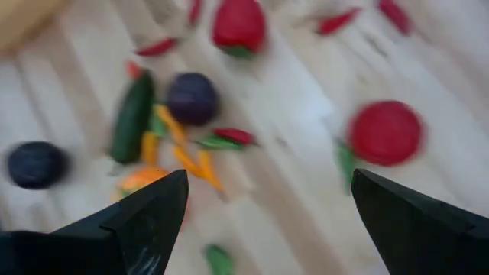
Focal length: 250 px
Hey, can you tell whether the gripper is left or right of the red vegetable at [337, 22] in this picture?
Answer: Left.
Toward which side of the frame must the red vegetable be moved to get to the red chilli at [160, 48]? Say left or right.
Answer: Left.
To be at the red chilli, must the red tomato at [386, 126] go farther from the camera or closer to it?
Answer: Farther.
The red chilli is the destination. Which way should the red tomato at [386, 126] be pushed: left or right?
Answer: Left.
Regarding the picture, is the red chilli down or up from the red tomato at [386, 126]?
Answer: Up.
